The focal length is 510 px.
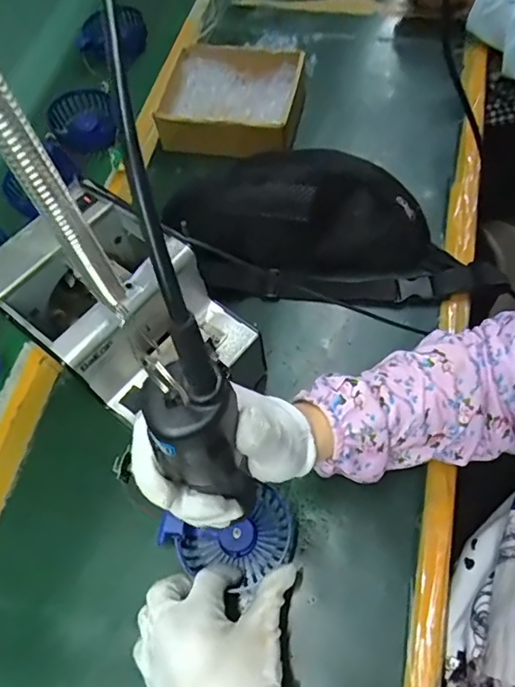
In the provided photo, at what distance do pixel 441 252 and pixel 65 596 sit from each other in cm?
46.6

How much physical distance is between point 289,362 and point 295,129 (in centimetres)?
28.8

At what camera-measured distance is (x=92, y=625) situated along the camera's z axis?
15.90 inches

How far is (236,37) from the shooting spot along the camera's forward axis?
2.192 ft

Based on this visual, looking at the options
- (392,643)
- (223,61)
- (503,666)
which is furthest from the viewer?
(223,61)

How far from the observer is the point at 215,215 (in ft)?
1.639

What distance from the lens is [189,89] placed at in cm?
61.6

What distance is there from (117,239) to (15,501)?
243mm

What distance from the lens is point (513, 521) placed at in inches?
13.00

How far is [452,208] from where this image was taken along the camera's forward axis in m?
0.542

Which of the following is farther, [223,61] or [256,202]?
[223,61]

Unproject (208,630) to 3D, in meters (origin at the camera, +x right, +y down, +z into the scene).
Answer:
(-0.032, 0.186, 0.324)

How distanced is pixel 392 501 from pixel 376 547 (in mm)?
39

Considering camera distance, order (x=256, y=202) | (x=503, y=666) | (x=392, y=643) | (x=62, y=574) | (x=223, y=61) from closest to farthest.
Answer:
(x=503, y=666)
(x=392, y=643)
(x=62, y=574)
(x=256, y=202)
(x=223, y=61)

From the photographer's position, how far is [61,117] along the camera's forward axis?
634 millimetres

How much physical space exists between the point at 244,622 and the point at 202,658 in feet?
0.115

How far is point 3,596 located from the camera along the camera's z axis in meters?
0.420

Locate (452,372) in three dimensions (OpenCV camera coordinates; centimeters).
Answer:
(14.2, 2.1, 36.1)

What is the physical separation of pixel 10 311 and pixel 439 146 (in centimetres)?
46.6

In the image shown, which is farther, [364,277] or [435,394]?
[364,277]

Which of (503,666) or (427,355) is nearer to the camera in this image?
(503,666)

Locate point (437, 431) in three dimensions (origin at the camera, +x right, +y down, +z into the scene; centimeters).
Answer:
(13.2, 6.5, 36.4)

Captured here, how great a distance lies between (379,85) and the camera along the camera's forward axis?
645mm
